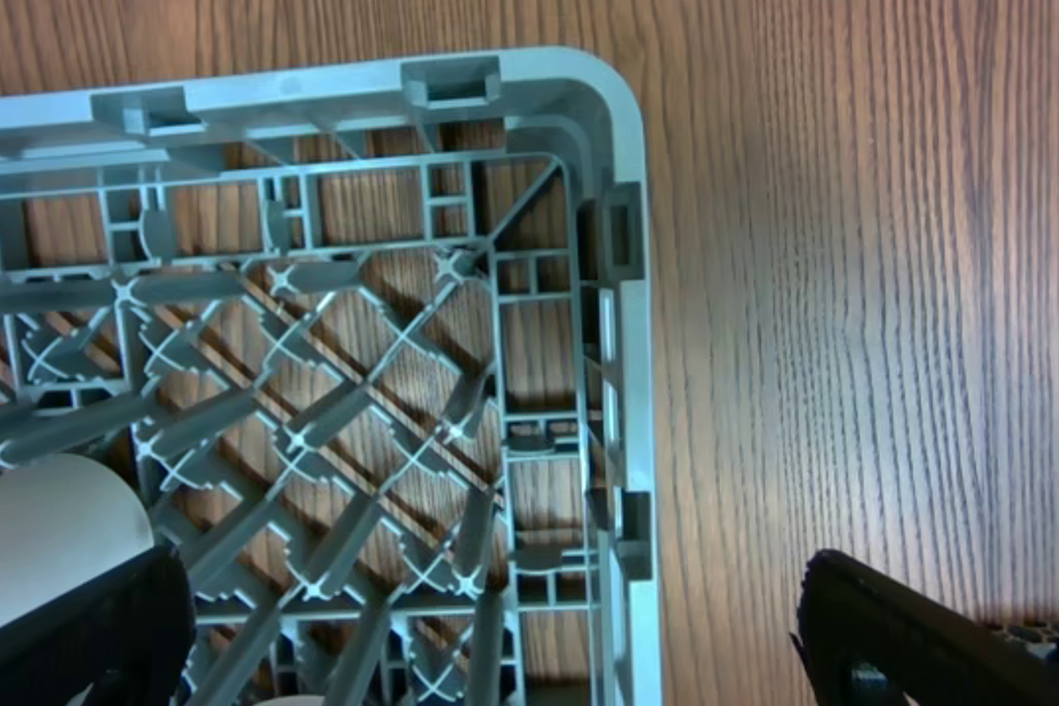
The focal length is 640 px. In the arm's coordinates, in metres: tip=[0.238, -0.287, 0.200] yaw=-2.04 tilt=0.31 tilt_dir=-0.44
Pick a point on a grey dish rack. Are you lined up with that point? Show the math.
Grey dish rack: pixel (119, 144)
Spot straight below the gripper: (499, 374)
Offset right in the picture ~ -0.136 m
Offset up in the picture ~ 0.090 m
Picture right, in the arm's axes = (cos(yaw), sin(yaw)) = (cos(-2.04), sin(-2.04)) = (-0.452, -0.892)
Picture up, in the arm's axes = (-sin(yaw), cos(yaw)) = (0.892, -0.452)
Move = offset right * picture right + offset up * picture up = -0.136 * (-0.452, -0.892) + 0.090 * (0.892, -0.452) = (0.142, 0.081) m
New position = tip + move = (0.238, -0.287) + (0.142, 0.081) = (0.380, -0.206) m
Length of the move = sqrt(0.142**2 + 0.081**2) = 0.163 m
Lined up (within 0.02 m)? 0.163 >= 0.02, so no
